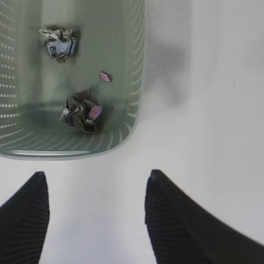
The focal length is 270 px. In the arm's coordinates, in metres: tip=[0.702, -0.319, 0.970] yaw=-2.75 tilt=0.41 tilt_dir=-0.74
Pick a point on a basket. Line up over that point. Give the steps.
Basket: pixel (133, 65)
Spot straight below the gripper: (113, 148)
Gap right in the picture ≈ 0.013 m
Gap up in the picture ≈ 0.075 m
Picture right, in the arm's axes = (cos(yaw), sin(yaw)) = (cos(-2.75), sin(-2.75)) = (-0.924, -0.382)
Picture up, in the arm's axes = (-sin(yaw), cos(yaw)) = (0.382, -0.924)
Move = gap right * picture right + gap up * picture up = 0.013 * (-0.924, -0.382) + 0.075 * (0.382, -0.924) = (0.017, -0.074) m
New position = tip + move = (0.702, -0.319) + (0.017, -0.074) = (0.719, -0.393) m
Distance to move = sqrt(0.017^2 + (-0.074)^2) = 0.076 m
Lined up already (within 0.02 m)? 0.076 >= 0.02, so no
